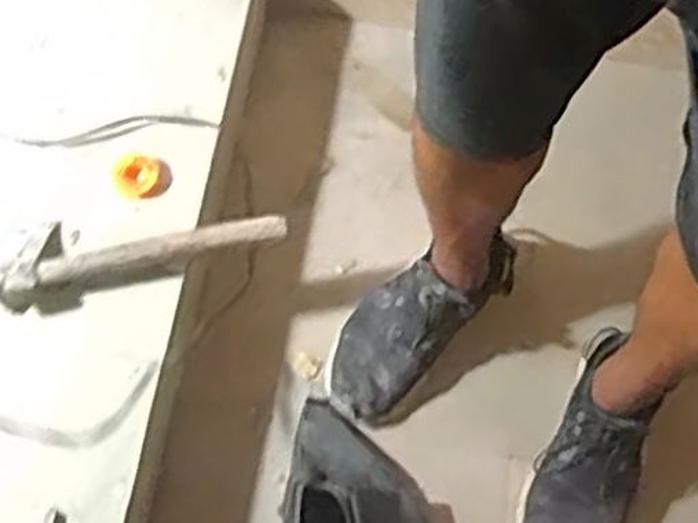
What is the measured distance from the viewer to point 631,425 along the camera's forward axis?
103.2 cm

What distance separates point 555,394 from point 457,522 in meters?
0.189

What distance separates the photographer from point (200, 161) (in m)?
1.105

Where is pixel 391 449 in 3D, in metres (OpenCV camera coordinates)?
(0.049, 0.218, 1.109)

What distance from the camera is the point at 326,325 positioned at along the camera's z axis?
1.157m

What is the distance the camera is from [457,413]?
1.134m

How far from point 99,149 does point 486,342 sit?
0.517m

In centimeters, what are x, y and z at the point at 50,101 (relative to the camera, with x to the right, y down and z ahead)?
(-35.9, -19.3, 113.8)

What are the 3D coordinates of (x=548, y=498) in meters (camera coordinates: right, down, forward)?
(0.220, 0.263, 1.064)

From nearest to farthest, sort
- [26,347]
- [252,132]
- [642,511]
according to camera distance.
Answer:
[26,347] → [642,511] → [252,132]

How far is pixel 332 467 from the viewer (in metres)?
1.045

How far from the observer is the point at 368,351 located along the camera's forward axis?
111.1 centimetres

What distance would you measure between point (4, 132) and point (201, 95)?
236 millimetres

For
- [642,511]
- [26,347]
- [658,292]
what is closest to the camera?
[658,292]

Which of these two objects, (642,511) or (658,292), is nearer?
(658,292)

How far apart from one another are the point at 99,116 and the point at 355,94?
13.54 inches

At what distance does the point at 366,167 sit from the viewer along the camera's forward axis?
4.093 ft

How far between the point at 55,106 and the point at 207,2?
22.9 cm

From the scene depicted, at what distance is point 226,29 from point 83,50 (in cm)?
17.7

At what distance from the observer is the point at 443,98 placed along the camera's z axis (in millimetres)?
726

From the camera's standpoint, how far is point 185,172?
1096 millimetres

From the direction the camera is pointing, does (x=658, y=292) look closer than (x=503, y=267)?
Yes

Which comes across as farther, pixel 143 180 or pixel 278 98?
pixel 278 98
